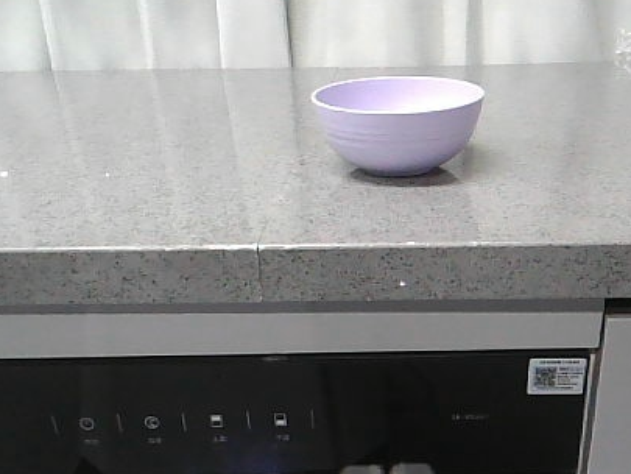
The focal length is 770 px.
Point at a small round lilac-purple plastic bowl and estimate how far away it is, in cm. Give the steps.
Position in the image: (398, 127)
Endpoints: (323, 126), (474, 126)
Apparent size = 474 − 323 = 151 px
Real size ≈ 11.4 cm
Depth = focal length × real size ÷ apparent size = 770 × 11.4 ÷ 151 = 58.1 cm
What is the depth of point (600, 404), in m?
0.562
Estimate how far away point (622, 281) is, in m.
0.495
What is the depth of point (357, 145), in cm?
57.7
